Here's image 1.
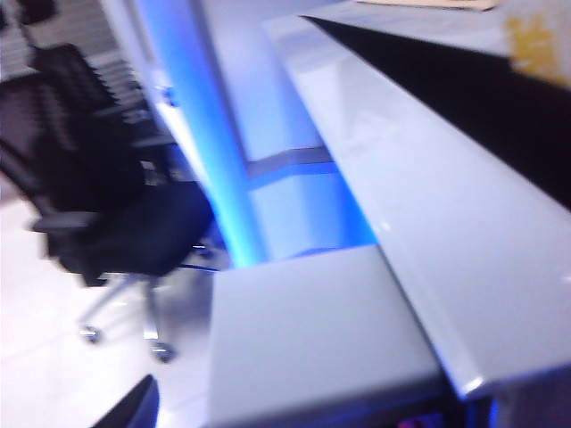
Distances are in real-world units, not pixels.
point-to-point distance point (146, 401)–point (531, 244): 8.3 centimeters
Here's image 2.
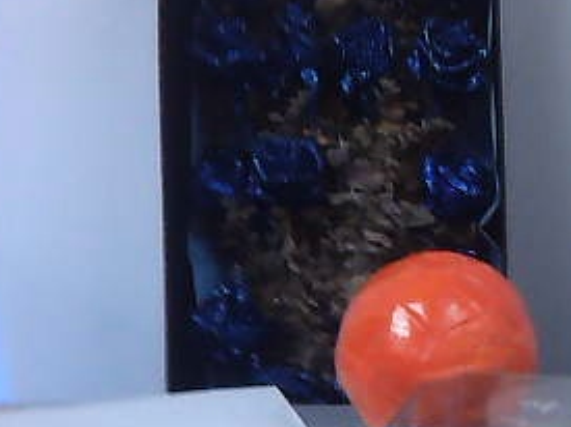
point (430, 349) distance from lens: 32.7 centimeters
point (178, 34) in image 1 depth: 44.6 centimeters
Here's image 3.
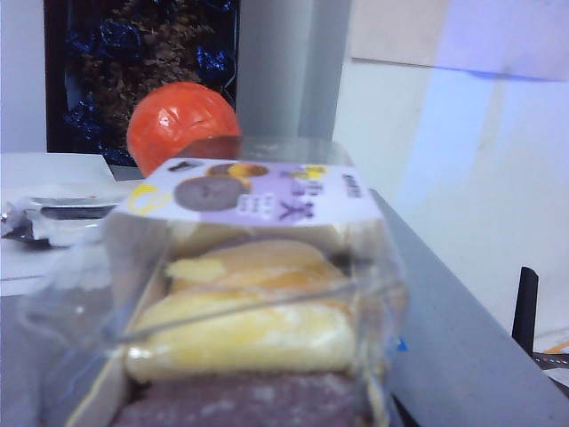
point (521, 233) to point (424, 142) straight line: 22.3 centimeters
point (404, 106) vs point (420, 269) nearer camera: Point (420, 269)
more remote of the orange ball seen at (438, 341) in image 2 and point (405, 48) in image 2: Point (405, 48) in image 2
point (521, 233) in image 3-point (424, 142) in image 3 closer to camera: Point (424, 142) in image 3
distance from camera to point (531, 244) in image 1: 7.6 centimeters
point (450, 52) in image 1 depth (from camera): 16.6 centimeters
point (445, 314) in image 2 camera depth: 33.1 centimeters
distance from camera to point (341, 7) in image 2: 65.0 centimeters
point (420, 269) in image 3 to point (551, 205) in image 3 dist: 47.8 centimeters
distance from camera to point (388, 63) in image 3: 46.7 centimeters
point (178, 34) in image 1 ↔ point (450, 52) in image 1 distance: 36.1 centimeters
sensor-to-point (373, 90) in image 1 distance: 15.4 centimeters
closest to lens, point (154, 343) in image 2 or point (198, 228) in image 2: Point (198, 228) in image 2
